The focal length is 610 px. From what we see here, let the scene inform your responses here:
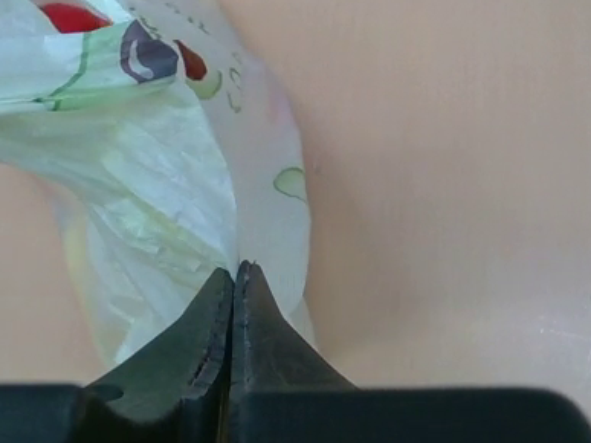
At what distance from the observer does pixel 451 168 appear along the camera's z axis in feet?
1.262

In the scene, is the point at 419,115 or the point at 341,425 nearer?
the point at 341,425

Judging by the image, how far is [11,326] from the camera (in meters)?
0.435

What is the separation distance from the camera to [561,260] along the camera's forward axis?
0.352 meters

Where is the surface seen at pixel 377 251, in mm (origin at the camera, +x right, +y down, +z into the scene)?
(51, 18, 381)

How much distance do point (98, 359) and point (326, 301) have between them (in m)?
0.162

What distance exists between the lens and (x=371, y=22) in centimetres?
43.3

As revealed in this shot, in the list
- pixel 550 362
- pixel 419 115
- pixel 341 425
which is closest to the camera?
pixel 341 425

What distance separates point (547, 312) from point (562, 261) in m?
0.030

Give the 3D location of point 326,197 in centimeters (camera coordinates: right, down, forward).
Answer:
(2.0, -1.6, 40.1)

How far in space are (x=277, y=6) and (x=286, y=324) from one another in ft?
1.312

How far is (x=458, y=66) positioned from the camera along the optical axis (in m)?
0.405

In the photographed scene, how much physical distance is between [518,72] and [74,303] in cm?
34.1

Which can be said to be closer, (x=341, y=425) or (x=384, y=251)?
(x=341, y=425)

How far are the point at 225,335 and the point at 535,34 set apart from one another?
1.210 feet

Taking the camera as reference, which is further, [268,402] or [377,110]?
[377,110]

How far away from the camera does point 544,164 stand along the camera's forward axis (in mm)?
370

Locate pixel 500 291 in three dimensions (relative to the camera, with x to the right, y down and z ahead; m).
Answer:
(0.117, 0.040, 0.355)

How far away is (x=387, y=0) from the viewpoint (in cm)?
43.5

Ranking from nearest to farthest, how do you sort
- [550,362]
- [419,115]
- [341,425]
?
1. [341,425]
2. [550,362]
3. [419,115]

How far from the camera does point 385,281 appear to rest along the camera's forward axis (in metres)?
0.374

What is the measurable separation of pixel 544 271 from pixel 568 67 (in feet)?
0.434

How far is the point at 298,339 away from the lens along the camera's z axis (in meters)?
0.097
